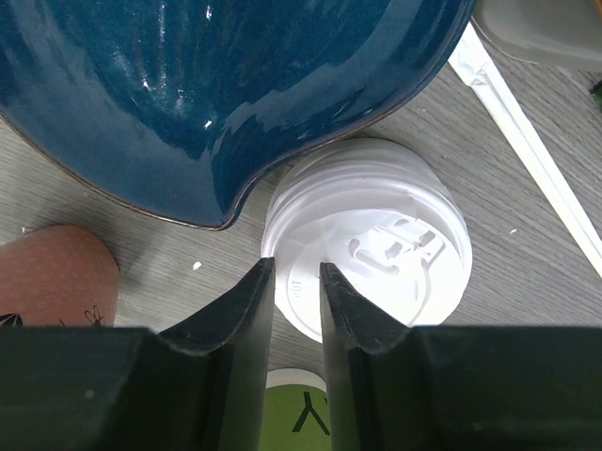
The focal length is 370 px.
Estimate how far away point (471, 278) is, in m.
0.218
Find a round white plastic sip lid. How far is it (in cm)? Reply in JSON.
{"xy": [362, 207], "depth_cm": 13.3}
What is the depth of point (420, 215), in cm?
13.3
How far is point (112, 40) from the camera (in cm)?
12.0
